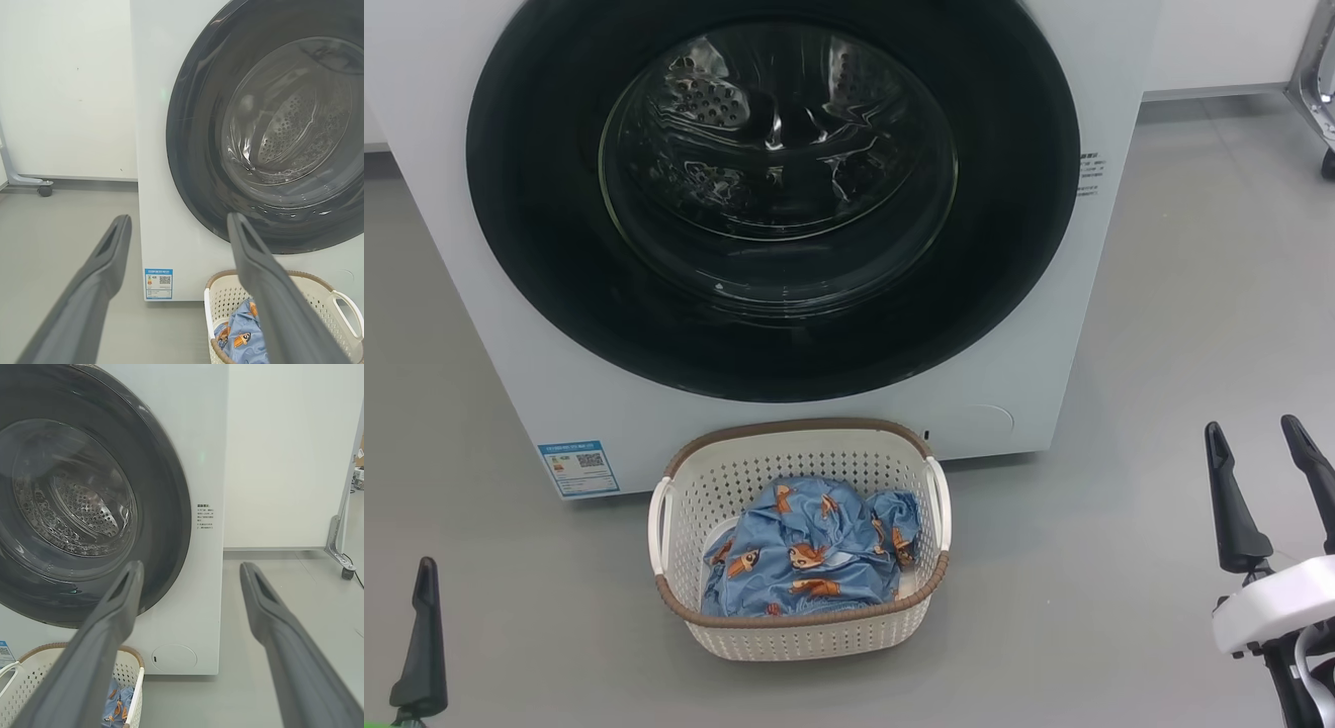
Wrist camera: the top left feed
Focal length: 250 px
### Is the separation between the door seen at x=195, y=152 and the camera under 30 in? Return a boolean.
True

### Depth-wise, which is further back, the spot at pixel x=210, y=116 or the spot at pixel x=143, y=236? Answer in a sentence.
In this photo, of the spot at pixel x=210, y=116 and the spot at pixel x=143, y=236, the more distant one is the spot at pixel x=143, y=236.

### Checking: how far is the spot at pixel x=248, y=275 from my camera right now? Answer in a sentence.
The distance between the lens and the spot at pixel x=248, y=275 is 3.3 in.

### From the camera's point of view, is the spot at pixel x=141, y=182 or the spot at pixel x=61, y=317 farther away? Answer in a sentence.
Comparing how far the spot at pixel x=61, y=317 and the spot at pixel x=141, y=182 are from the camera, the farther is the spot at pixel x=141, y=182.

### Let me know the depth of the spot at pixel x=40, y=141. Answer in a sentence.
The camera is separated from the spot at pixel x=40, y=141 by 41.9 in.

